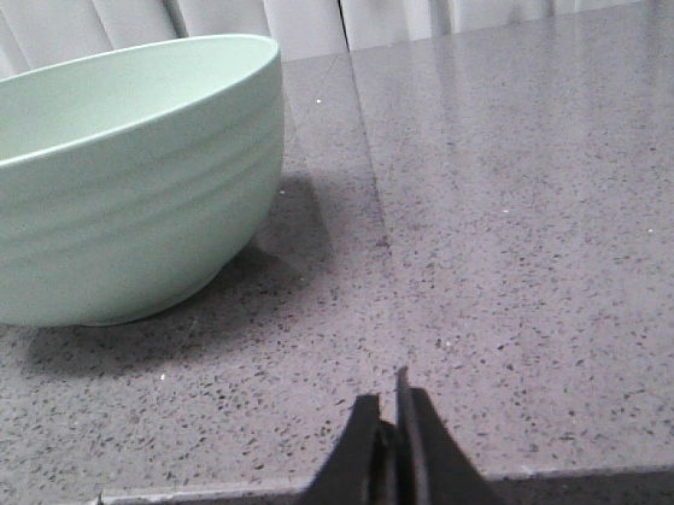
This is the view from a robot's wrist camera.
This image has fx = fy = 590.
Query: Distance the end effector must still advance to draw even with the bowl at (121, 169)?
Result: 0.103 meters
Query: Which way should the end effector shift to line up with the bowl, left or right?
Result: left
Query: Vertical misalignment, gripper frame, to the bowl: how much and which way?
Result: 0.033 meters up
